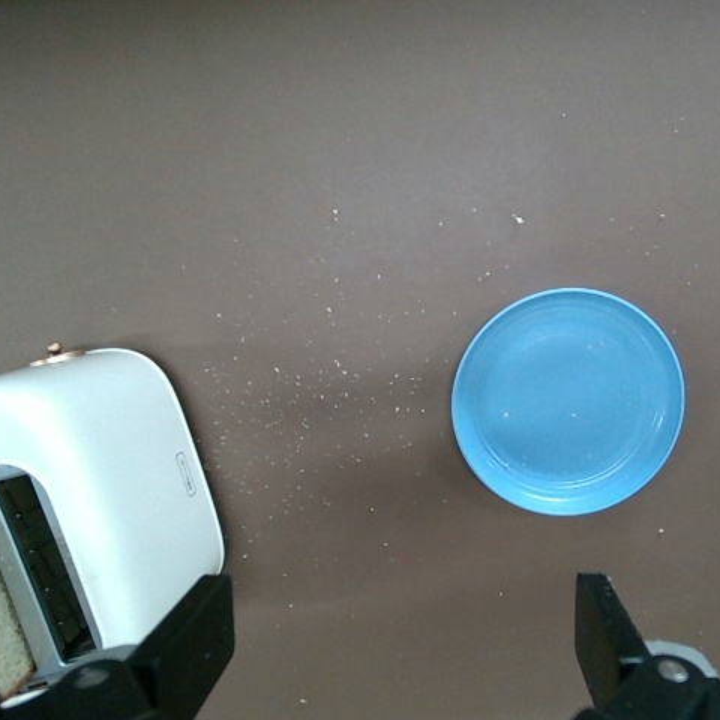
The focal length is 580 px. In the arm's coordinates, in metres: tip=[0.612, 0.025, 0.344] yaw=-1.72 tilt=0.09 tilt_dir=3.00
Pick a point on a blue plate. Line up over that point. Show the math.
Blue plate: pixel (569, 383)
Going straight down, the gripper lands at: (431, 366)
Error right in the picture ≈ 0.120 m
Error up in the picture ≈ -0.017 m
Picture right, in the arm's axes = (cos(yaw), sin(yaw)) = (cos(-1.72), sin(-1.72)) = (-0.149, -0.989)
Picture up, in the arm's axes = (-sin(yaw), cos(yaw)) = (0.989, -0.149)
Move = error right × picture right + error up × picture up = 0.120 × (-0.149, -0.989) + (-0.017) × (0.989, -0.149) = (-0.035, -0.116) m
New position = tip + move = (0.612, 0.025) + (-0.035, -0.116) = (0.577, -0.091) m
Distance to move = √((-0.035)² + (-0.116)²) = 0.121 m
Lined up already (within 0.02 m)? 0.121 ≥ 0.02, so no
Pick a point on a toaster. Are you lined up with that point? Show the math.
Toaster: pixel (83, 483)
Going straight down, the gripper lands at: (431, 366)
Error right in the picture ≈ -0.215 m
Error up in the picture ≈ -0.041 m
Picture right, in the arm's axes = (cos(yaw), sin(yaw)) = (cos(-1.72), sin(-1.72)) = (-0.149, -0.989)
Picture up, in the arm's axes = (-sin(yaw), cos(yaw)) = (0.989, -0.149)
Move = error right × picture right + error up × picture up = -0.215 × (-0.149, -0.989) + (-0.041) × (0.989, -0.149) = (-0.009, 0.219) m
New position = tip + move = (0.612, 0.025) + (-0.009, 0.219) = (0.603, 0.244) m
Distance to move = √((-0.009)² + 0.219²) = 0.219 m
Lined up (within 0.02 m)? 0.219 ≥ 0.02, so no
